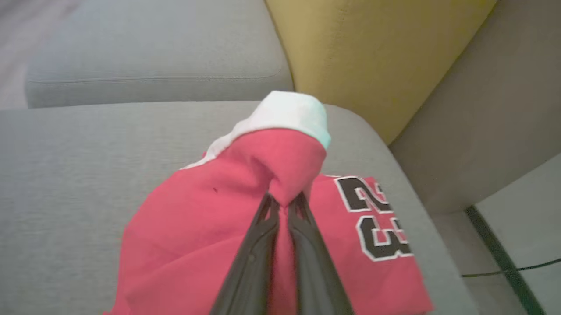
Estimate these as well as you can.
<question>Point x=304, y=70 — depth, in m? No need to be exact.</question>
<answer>About 0.47 meters</answer>
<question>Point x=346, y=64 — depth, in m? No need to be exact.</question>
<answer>About 0.40 meters</answer>
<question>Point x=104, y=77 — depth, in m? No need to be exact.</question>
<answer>About 0.40 meters</answer>
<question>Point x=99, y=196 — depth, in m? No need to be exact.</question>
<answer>About 0.22 meters</answer>
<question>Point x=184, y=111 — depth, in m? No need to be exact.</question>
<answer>About 0.33 meters</answer>
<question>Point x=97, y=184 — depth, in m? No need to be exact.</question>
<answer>About 0.23 meters</answer>
